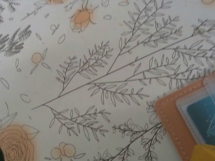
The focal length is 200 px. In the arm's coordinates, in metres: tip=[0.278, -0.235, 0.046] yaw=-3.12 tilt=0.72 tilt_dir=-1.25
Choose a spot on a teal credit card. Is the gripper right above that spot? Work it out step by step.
Teal credit card: pixel (213, 121)
Spot straight below the gripper: (111, 148)
Offset right in the image ≈ 0.062 m
Offset up in the image ≈ 0.016 m
Image right, in the arm's axes = (cos(yaw), sin(yaw)) = (cos(-3.12), sin(-3.12)) = (-1.000, -0.022)
Image up, in the arm's axes = (-sin(yaw), cos(yaw)) = (0.022, -1.000)
Move = offset right × image right + offset up × image up = 0.062 × (-1.000, -0.022) + 0.016 × (0.022, -1.000) = (-0.062, -0.017) m
Goal = tip + move = (0.278, -0.235) + (-0.062, -0.017) = (0.216, -0.252) m
Length of the move = √((-0.062)² + (-0.017)²) = 0.064 m
Lined up (within 0.02 m)? 0.064 ≥ 0.02, so no
